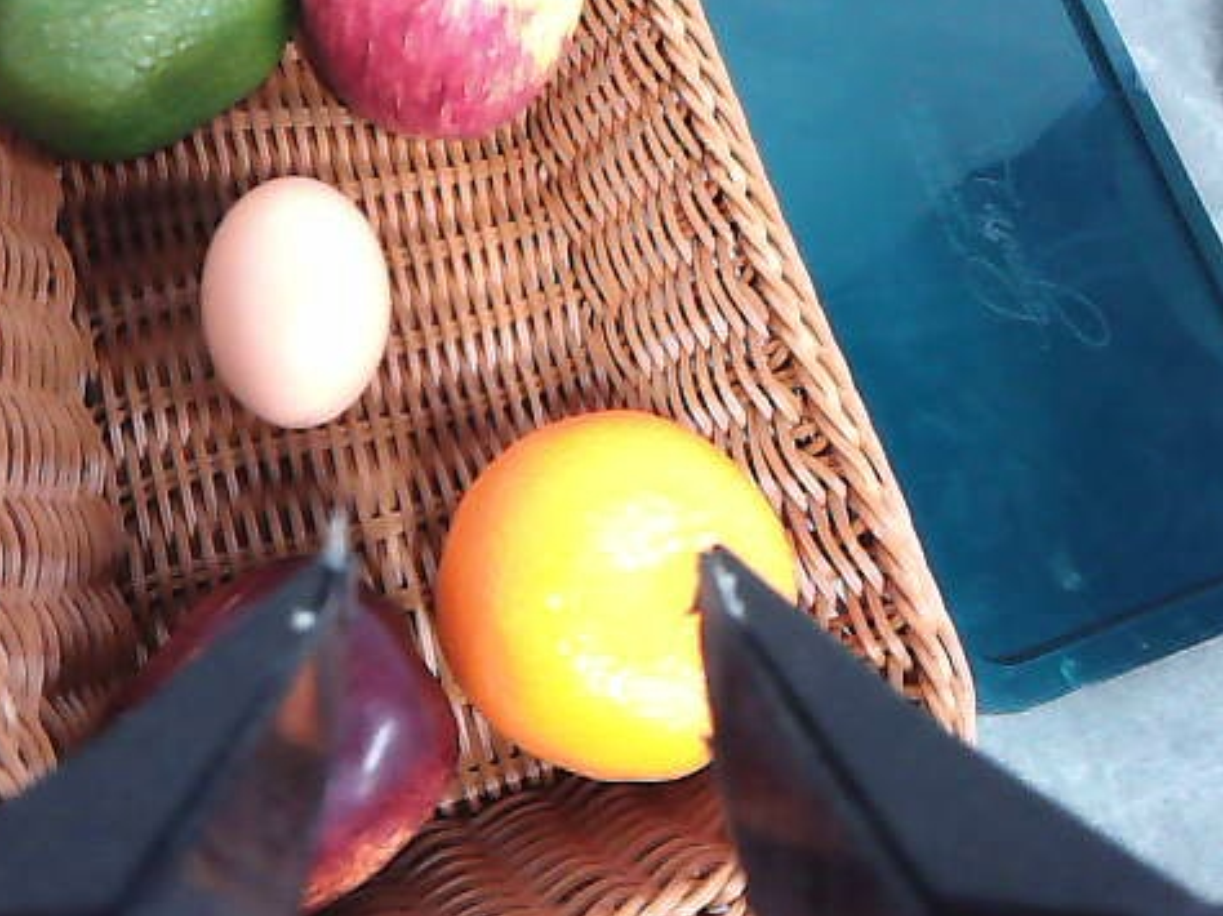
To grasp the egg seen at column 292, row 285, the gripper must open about 4.2 centimetres.
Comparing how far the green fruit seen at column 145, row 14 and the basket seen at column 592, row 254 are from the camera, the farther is the basket.
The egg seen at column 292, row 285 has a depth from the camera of 26.1 centimetres.
